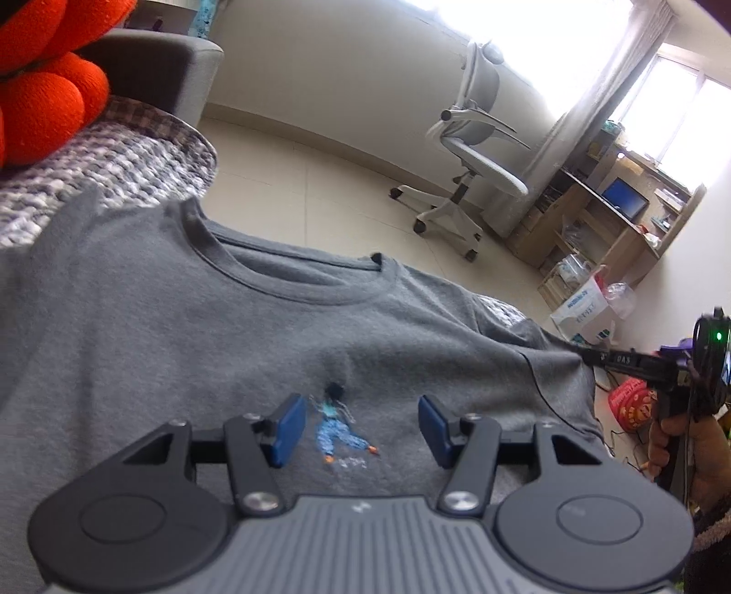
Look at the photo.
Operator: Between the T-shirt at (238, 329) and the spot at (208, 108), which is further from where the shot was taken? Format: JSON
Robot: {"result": "spot at (208, 108)"}
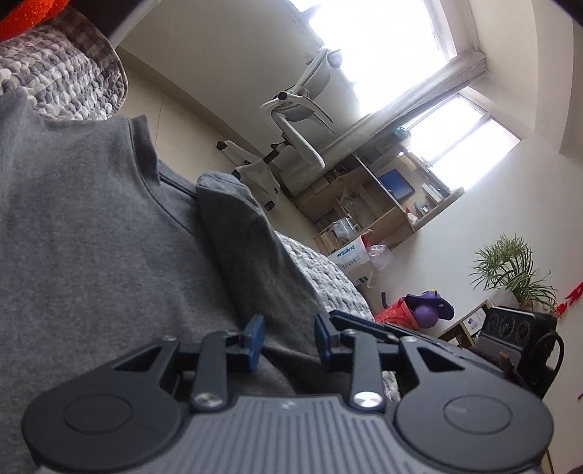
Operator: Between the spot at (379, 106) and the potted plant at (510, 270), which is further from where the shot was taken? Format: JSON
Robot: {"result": "spot at (379, 106)"}
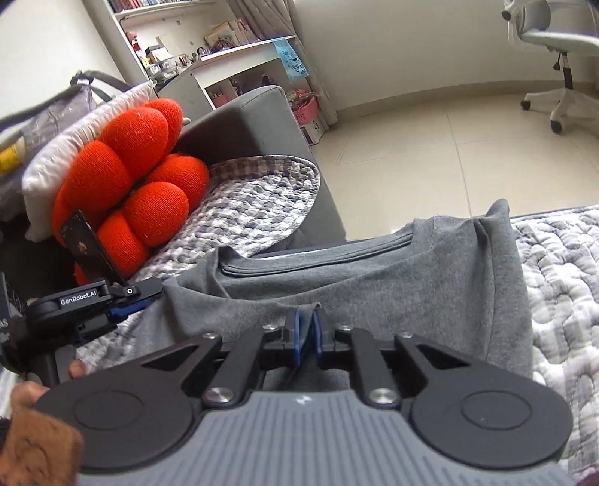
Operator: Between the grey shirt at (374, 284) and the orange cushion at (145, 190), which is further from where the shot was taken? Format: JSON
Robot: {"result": "orange cushion"}
